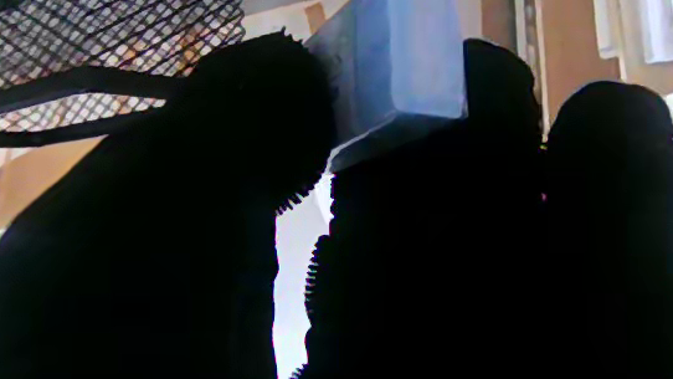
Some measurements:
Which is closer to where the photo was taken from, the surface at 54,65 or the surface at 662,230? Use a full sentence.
The surface at 54,65 and the surface at 662,230 differ in depth, and the closer of them is the surface at 662,230.

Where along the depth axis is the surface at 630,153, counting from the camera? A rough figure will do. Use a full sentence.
The z-distance from the camera to the surface at 630,153 is 92 mm.

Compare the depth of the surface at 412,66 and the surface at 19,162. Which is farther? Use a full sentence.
Between the surface at 412,66 and the surface at 19,162, the one lying at greater depth is the surface at 19,162.

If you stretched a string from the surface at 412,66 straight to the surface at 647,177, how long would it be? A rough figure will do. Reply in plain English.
Straight-line distance, the surface at 412,66 to the surface at 647,177: 36 mm.

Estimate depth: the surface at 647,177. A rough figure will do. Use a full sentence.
The distance between the lens and the surface at 647,177 is 91 mm.

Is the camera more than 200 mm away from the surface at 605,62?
yes

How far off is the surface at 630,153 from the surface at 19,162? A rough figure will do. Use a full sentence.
The distance from the surface at 19,162 to the surface at 630,153 is 498 mm.

